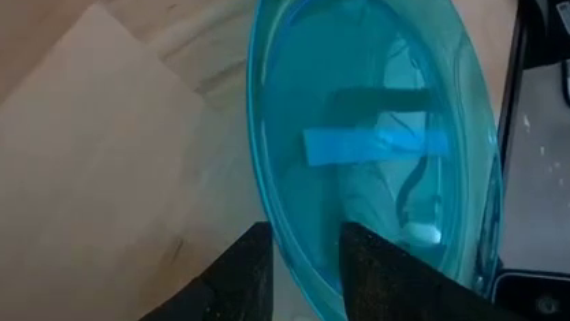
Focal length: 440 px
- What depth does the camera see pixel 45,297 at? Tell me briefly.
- About 88 millimeters from the camera.
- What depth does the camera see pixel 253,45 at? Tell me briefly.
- About 128 millimeters from the camera.
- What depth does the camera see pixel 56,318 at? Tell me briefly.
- About 89 millimeters from the camera.
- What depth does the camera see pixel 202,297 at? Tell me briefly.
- About 66 millimeters from the camera.
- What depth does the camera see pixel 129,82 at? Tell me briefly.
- About 106 millimeters from the camera.
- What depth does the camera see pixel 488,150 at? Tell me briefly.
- About 224 millimeters from the camera.
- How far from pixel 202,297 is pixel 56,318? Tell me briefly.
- Somewhere around 44 millimeters.
